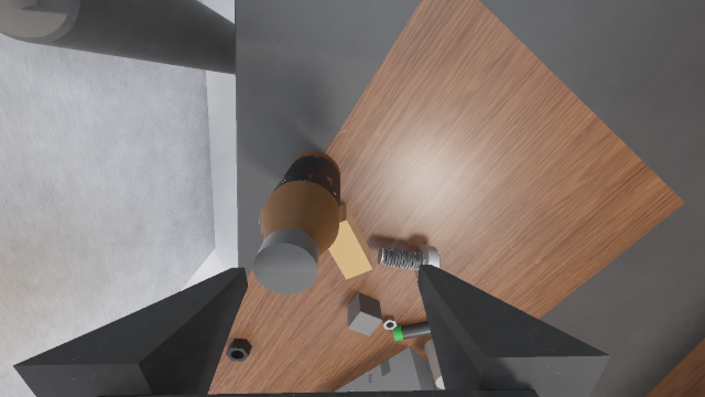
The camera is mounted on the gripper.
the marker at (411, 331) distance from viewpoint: 12.6 in
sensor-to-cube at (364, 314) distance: 11.1 in
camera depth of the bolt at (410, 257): 10.3 in
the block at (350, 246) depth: 9.3 in
